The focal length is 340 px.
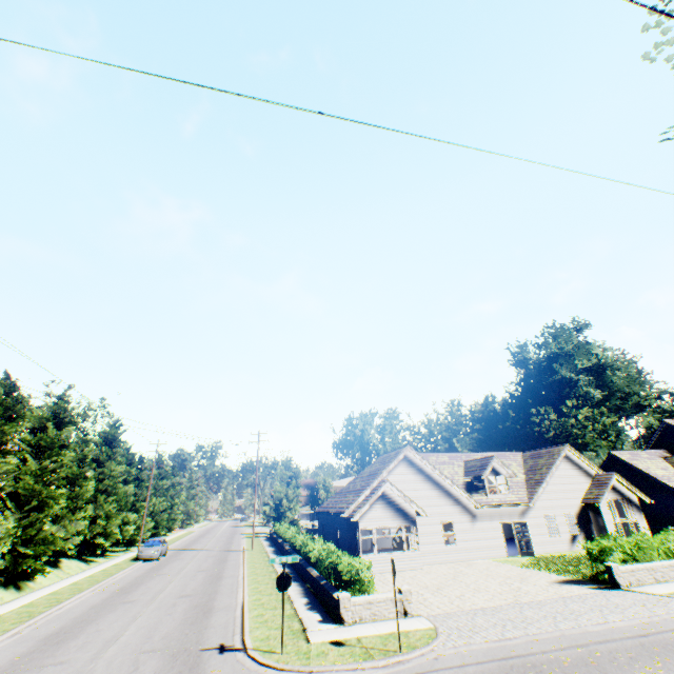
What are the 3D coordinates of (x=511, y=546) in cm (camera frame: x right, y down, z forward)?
(1522, 1826, 2944)

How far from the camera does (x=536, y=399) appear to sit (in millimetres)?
72562

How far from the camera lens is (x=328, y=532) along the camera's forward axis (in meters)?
27.6

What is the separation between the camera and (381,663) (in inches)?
369

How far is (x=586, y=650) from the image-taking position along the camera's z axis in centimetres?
965

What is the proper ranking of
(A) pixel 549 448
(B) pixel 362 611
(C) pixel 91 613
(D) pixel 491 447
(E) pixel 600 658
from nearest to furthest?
(E) pixel 600 658 → (B) pixel 362 611 → (C) pixel 91 613 → (A) pixel 549 448 → (D) pixel 491 447

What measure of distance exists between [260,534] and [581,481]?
43.5 m

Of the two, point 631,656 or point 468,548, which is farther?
point 468,548

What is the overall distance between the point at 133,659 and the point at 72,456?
2213 cm

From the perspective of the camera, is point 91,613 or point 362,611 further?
point 91,613

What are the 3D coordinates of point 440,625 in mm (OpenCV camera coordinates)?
(3679, 10216, 11953)

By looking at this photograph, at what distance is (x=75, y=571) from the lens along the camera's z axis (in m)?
25.9

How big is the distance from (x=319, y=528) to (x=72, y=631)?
2047cm

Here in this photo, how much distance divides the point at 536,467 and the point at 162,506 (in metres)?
50.1

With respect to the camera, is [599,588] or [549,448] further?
[549,448]

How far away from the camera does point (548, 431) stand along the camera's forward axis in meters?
61.7

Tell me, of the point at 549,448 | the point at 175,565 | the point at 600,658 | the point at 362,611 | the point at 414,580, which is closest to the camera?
the point at 600,658

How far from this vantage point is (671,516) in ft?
104

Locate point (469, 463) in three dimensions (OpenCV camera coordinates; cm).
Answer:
(1172, 1125, 2988)

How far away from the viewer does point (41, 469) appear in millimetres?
21969

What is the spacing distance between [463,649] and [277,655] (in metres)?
5.57

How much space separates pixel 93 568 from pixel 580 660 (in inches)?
1328

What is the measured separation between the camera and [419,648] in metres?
10.1
